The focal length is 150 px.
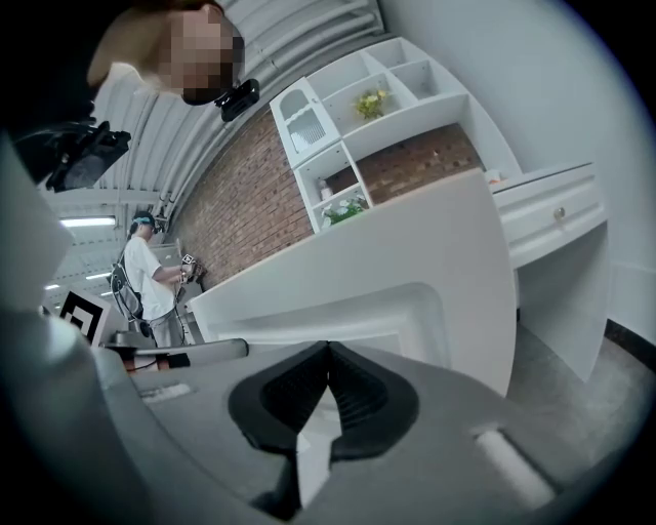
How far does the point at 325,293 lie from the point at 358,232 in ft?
0.152

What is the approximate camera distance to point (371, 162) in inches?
33.80

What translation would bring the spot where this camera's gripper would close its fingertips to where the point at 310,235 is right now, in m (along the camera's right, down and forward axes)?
(-0.125, -0.252, 0.994)

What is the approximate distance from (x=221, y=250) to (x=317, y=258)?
6.253 feet

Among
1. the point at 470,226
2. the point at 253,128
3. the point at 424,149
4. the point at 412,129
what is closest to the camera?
the point at 470,226

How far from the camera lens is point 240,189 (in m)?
1.343

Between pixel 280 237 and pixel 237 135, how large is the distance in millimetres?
1411

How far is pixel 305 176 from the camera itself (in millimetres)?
790

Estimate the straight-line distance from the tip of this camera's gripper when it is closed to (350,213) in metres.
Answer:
0.481

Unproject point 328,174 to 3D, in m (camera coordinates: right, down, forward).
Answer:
(0.001, -0.538, 0.869)

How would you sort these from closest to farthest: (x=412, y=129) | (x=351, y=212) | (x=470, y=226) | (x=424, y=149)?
(x=470, y=226) → (x=351, y=212) → (x=412, y=129) → (x=424, y=149)

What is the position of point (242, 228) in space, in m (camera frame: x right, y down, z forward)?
(-0.839, -0.339, 1.380)

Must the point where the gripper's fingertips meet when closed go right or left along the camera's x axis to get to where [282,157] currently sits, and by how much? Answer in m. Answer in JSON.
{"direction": "left", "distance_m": 0.375}

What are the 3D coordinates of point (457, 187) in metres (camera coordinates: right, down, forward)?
(0.072, -0.042, 0.066)

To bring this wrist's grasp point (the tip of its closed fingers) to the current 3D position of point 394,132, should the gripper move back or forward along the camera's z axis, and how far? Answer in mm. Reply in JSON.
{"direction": "forward", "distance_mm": 525}

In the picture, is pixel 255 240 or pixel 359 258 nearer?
pixel 359 258

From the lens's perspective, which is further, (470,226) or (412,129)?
(412,129)

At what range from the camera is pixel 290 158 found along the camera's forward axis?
0.723 meters

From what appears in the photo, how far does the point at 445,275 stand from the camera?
76 mm

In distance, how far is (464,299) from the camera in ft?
0.237

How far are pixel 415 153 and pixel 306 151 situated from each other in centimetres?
64.8

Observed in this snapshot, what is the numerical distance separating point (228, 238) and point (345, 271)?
1.795m

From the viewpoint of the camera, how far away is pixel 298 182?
0.735 meters

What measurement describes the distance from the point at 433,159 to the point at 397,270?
1.059m

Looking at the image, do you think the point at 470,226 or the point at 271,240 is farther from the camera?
the point at 271,240

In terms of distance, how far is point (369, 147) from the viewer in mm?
725

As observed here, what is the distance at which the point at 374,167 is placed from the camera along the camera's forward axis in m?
0.857
